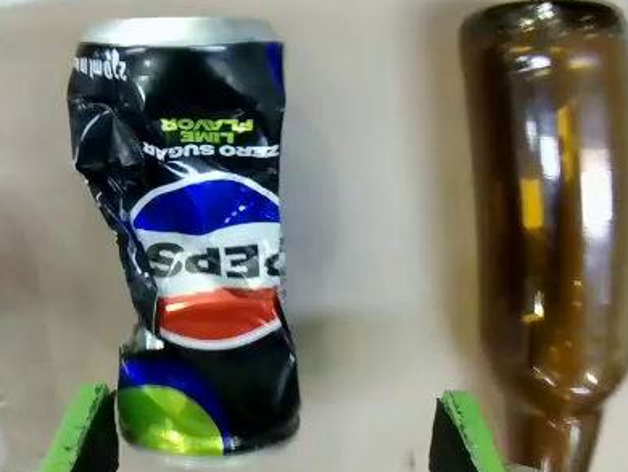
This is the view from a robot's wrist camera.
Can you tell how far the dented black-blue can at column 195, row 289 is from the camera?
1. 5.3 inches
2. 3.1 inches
1. 5.3 inches
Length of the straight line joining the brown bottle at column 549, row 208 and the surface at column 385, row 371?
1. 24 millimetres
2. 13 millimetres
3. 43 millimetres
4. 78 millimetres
4. 78 millimetres
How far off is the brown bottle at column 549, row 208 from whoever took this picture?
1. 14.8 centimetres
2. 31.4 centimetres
1. 14.8 centimetres
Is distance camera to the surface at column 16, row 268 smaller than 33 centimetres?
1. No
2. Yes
2. Yes
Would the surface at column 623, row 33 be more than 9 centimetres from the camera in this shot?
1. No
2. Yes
2. Yes
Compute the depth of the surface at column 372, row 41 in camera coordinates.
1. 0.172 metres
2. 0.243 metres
1. 0.172 metres
